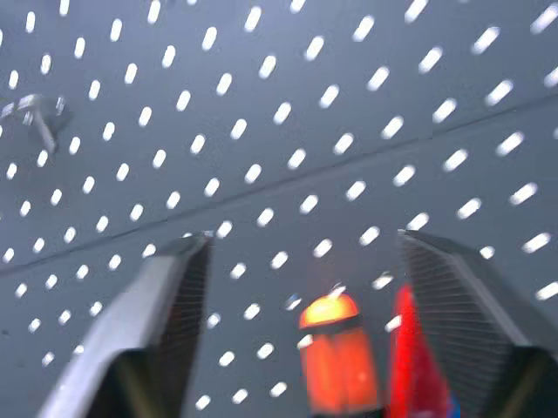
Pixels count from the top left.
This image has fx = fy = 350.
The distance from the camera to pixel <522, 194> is 6 in.
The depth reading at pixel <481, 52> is 6 in.
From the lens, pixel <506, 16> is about 5 in away.
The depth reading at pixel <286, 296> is 7 in.
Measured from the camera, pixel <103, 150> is 8 in away.
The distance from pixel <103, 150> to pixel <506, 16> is 8 in.
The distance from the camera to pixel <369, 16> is 6 in.
